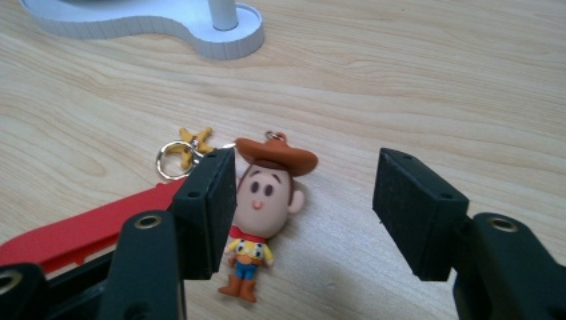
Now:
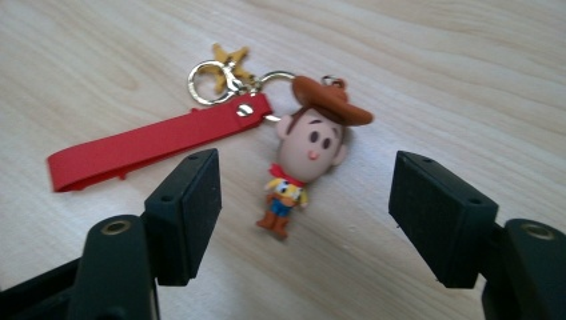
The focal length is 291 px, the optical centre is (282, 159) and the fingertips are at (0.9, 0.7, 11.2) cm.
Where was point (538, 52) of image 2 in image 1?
[467, 103]
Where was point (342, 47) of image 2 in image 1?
[297, 118]
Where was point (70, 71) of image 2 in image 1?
[40, 166]
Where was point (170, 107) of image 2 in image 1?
[137, 186]
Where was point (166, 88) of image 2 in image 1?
[134, 170]
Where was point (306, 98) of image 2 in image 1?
[251, 155]
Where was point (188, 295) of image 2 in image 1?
out of view
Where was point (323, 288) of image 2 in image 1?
out of view
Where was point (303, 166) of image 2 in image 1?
[257, 220]
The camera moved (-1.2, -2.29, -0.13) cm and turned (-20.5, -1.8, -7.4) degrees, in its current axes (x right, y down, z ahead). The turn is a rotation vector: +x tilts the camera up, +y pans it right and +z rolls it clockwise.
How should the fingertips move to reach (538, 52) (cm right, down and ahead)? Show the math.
Match in image 1: (467, 103)
Lens distortion: small
Corrected for the turn = (467, 103) rotated by (20.5, 1.8, 7.4) degrees = (520, 10)
Parallax in y = 10 − 52 = -42 px
Pixels from centre = 10 − 159 = -149 px
Depth = (focal length × move down − pixels from centre × move ahead) ÷ parallax = (291 × (-2.29) − (-149) × (-0.13)) ÷ (-42) = (-666.39 − 19.37) ÷ (-42) = -685.76 ÷ (-42) = 16.3 cm
Right of the camera ≈ 14.5 cm
Down from the camera ≈ -6.1 cm
Offset = (right, down, depth) − fingertips = (14.5, -6.1, 16.3) − (0.9, 0.7, 11.2) = (13.6, -6.8, 5.1) cm
Is that point where the fingertips would close? no
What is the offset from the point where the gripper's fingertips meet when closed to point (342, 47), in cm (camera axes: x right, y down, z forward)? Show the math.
Match in image 1: (297, 118)
Lens distortion: small
Corrected for the turn = (297, 118) rotated by (20.5, 1.8, 7.4) degrees = (322, 4)
Parallax in y = 4 − 47 = -43 px
Pixels from centre = 4 − 159 = -155 px
Depth = (focal length × move down − pixels from centre × move ahead) ÷ parallax = (291 × (-2.29) − (-155) × (-0.13)) ÷ (-43) = (-666.39 − 20.15) ÷ (-43) = -686.54 ÷ (-43) = 16.0 cm
Right of the camera = (x − centre x) × depth ÷ focal length = (342 − 282) × 16.0 ÷ 291 = 3.3 cm
Down from the camera = (y − centre y) × depth ÷ focal length = (47 − 159) × 16.0 ÷ 291 = -6.2 cm
Offset = (right, down, depth) − fingertips = (3.3, -6.2, 16.0) − (0.9, 0.7, 11.2) = (2.4, -6.9, 4.8) cm
Is that point where the fingertips would close? no
